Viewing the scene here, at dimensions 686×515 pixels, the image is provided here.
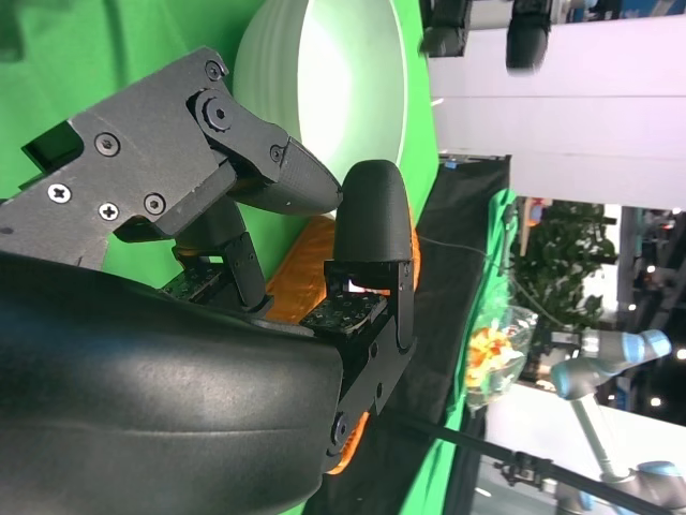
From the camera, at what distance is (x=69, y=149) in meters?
0.087

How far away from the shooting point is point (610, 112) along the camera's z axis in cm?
221.5

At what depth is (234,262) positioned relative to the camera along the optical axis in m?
0.164

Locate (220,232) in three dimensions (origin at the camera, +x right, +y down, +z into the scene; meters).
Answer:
(-0.049, -0.009, 0.159)

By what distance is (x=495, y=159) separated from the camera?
49.60 inches

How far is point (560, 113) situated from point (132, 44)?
2.565 meters

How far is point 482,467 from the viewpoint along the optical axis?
146.4cm

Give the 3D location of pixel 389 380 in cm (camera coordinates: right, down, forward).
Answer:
(1.5, 4.4, 14.7)

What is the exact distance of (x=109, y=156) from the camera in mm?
87

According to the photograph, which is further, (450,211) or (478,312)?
(450,211)

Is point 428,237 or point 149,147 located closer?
point 149,147

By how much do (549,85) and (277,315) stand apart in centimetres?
241.2

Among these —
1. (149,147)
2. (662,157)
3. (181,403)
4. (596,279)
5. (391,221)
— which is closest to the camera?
(181,403)

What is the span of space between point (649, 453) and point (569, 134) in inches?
66.21

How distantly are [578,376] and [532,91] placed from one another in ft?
5.329

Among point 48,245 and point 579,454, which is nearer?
point 48,245

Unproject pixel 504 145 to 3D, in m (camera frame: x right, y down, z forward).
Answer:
(0.992, -0.706, 2.644)

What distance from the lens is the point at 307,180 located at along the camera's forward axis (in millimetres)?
141

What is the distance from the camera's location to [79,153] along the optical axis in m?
0.083

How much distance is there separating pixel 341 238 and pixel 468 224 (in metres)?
1.039

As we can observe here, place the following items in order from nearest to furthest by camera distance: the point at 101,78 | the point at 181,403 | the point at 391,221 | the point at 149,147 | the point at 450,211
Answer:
1. the point at 181,403
2. the point at 149,147
3. the point at 391,221
4. the point at 101,78
5. the point at 450,211

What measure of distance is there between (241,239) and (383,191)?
0.194ft

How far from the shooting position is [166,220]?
0.098 m
